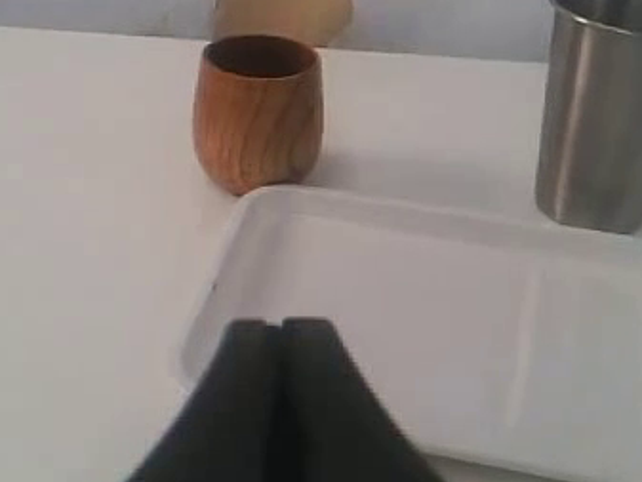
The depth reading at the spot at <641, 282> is 49.8 cm.
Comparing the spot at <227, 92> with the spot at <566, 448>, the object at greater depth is the spot at <227, 92>.
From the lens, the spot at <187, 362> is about 40.8 cm away.
